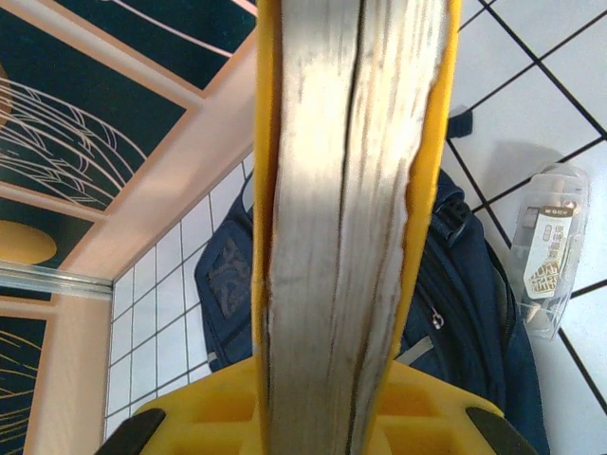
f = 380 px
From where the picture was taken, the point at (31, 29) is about 45.5 cm away.
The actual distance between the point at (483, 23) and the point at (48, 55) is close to 53.0 cm.
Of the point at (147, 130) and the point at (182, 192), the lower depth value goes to the point at (147, 130).
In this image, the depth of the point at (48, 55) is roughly 48.3 cm.
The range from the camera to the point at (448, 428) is 5.7 cm.
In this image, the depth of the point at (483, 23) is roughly 39.3 cm.
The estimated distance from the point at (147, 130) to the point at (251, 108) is 17.4 cm.
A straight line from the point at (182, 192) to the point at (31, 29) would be 34.8 cm long.
